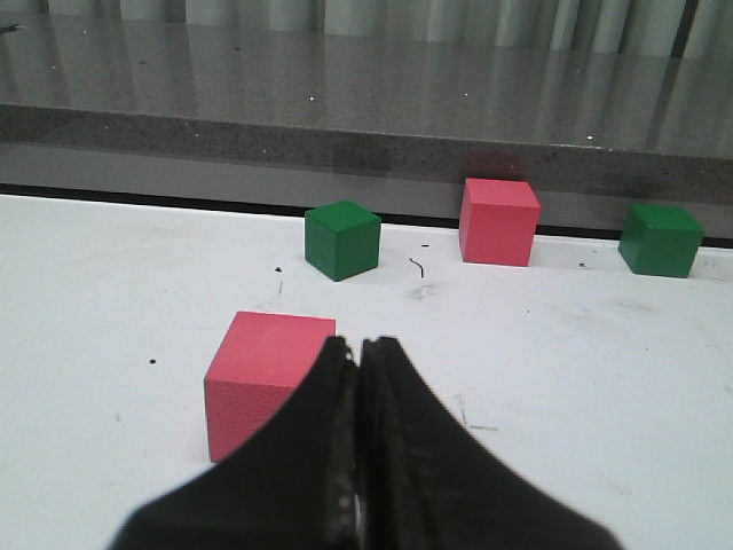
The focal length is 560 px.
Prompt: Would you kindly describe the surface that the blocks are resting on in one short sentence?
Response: The blocks are on a flat white surface with a few small dark marks.

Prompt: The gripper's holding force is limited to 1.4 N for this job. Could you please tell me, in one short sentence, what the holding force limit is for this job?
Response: The holding force limit is 1.4 N.

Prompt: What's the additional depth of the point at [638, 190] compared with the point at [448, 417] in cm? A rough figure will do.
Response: 46 cm

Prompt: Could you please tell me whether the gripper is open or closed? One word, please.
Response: Closed

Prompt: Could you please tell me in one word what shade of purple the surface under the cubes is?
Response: White

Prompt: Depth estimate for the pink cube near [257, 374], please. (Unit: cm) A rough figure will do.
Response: 28 cm

